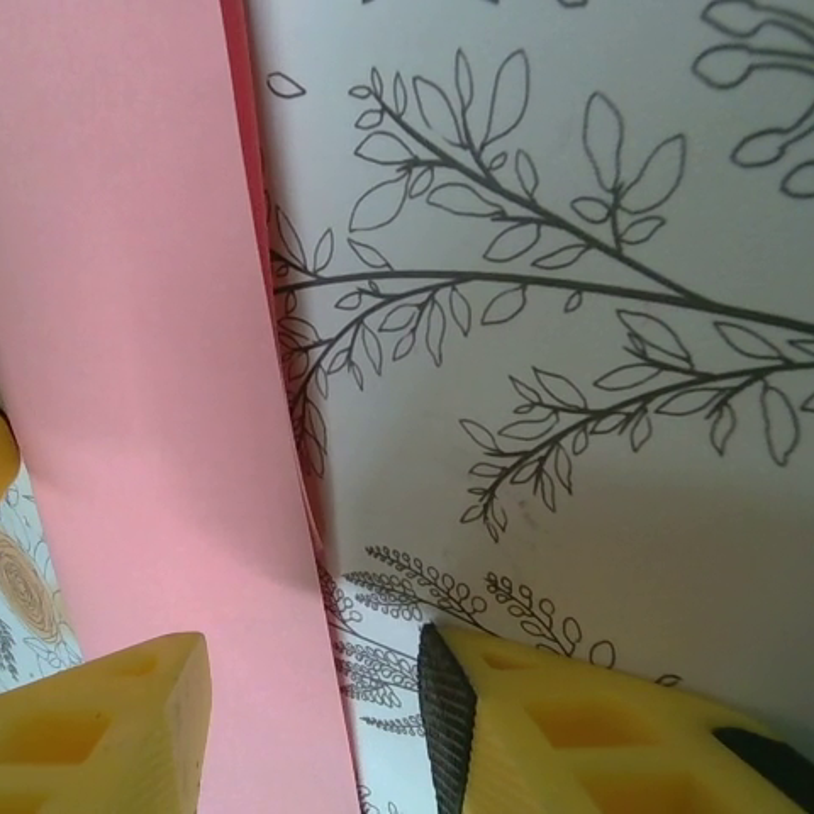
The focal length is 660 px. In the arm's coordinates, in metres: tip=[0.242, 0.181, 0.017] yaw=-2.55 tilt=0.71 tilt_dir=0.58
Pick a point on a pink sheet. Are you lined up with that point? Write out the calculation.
Pink sheet: pixel (77, 122)
Where the gripper would land if lowered vertically: (364, 620)
Offset right in the picture ≈ -0.050 m
Offset up in the picture ≈ 0.069 m
Picture right, in the arm's axes = (cos(yaw), sin(yaw)) = (cos(-2.55), sin(-2.55)) = (-0.830, -0.558)
Picture up, in the arm's axes = (-sin(yaw), cos(yaw)) = (0.558, -0.830)
Move = offset right × picture right + offset up × picture up = -0.050 × (-0.830, -0.558) + 0.069 × (0.558, -0.830) = (0.080, -0.029) m
Target = tip + move = (0.242, 0.181) + (0.080, -0.029) = (0.322, 0.152) m
Length of the move = √(0.080² + (-0.029)²) = 0.085 m
Lined up (within 0.02 m)? 0.085 ≥ 0.02, so no
